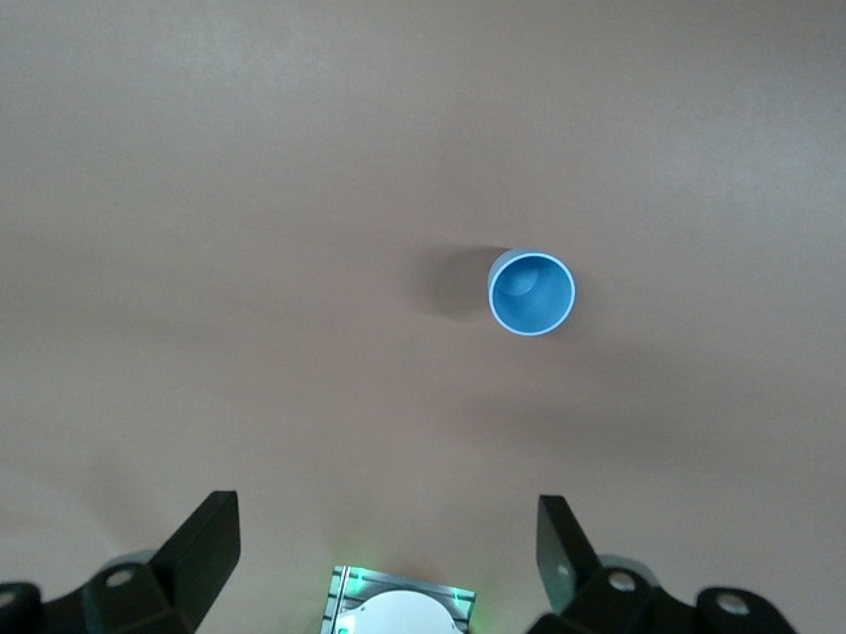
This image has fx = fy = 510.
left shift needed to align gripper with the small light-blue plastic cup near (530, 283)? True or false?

false

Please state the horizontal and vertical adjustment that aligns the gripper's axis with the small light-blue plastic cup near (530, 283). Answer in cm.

13.1cm to the right / 5.2cm up

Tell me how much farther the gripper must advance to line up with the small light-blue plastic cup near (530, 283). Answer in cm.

about 41.4cm

